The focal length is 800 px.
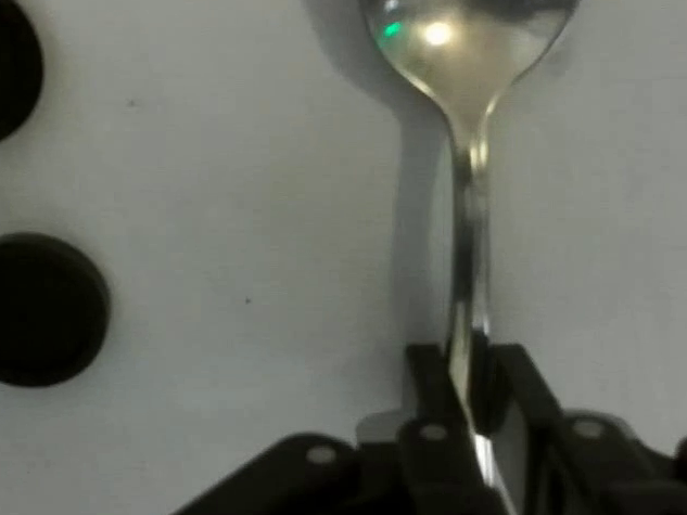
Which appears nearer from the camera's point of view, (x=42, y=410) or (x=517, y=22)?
(x=517, y=22)

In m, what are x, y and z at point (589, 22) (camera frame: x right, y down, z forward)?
(0.046, -0.044, 0.154)

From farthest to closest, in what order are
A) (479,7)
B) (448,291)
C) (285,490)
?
1. (448,291)
2. (479,7)
3. (285,490)

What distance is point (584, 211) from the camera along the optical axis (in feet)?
0.544

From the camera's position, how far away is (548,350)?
175 millimetres

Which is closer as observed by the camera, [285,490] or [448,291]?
[285,490]

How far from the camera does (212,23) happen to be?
0.484 ft

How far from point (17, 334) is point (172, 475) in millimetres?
47

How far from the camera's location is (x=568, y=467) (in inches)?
4.68

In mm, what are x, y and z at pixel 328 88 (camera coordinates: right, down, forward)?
(-3, -32, 153)

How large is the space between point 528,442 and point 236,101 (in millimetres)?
82

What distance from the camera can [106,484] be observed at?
0.176m

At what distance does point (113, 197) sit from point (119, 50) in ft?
0.091

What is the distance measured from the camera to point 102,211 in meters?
0.156

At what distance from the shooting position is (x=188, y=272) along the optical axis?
162 mm

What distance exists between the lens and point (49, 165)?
15.3cm

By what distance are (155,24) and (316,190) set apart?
0.140 feet

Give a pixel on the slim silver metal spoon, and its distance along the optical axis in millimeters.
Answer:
[472,123], 152 millimeters
